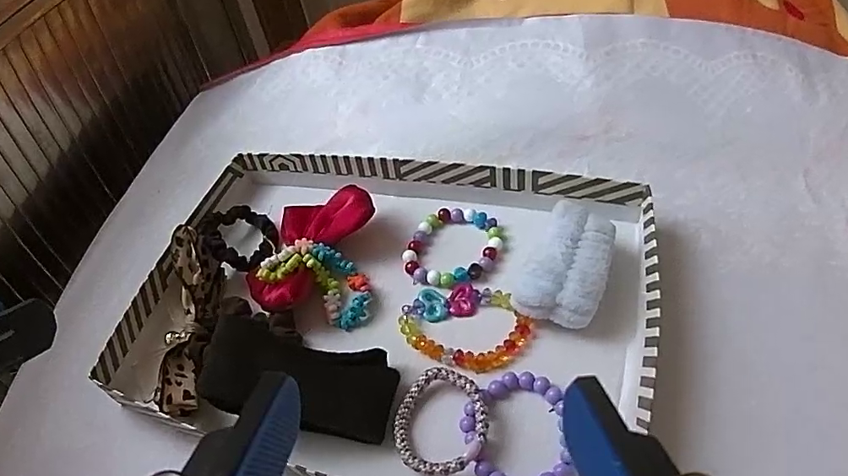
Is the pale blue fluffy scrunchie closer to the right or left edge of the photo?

right

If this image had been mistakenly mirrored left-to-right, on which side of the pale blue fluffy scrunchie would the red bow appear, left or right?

right

